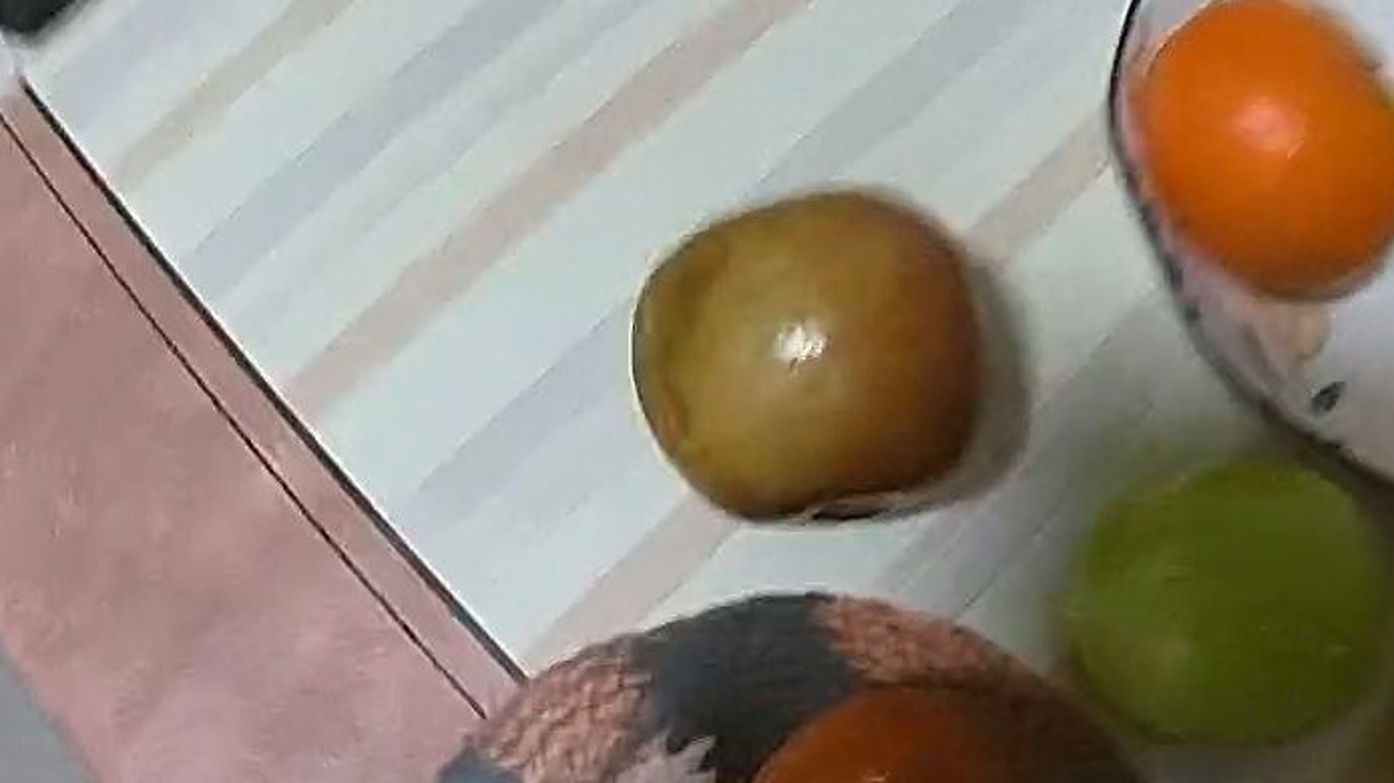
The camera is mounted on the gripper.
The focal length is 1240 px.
Q1. If you traced a finger across the picture starting from its right side, would it hit the green fruit at pixel (1230, 599) after the round dark-brown fruit at pixel (804, 344)?
A1. No.

Q2. In this photo, which edge of the green fruit at pixel (1230, 599) faces toward the round dark-brown fruit at pixel (804, 344): left or right?
A2. Left.

Q3. Suppose the image is a map with north at the top. Is the green fruit at pixel (1230, 599) north of the round dark-brown fruit at pixel (804, 344)?
A3. No.

